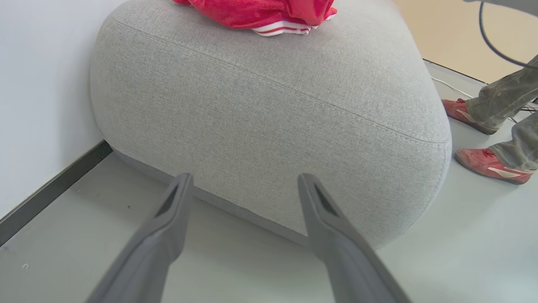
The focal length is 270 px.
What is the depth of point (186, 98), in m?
0.358
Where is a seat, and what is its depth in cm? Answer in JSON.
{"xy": [257, 119], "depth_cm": 34.4}
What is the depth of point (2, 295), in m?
0.358
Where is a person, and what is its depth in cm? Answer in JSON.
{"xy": [526, 92], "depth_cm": 96.8}
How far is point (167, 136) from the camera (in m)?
0.401
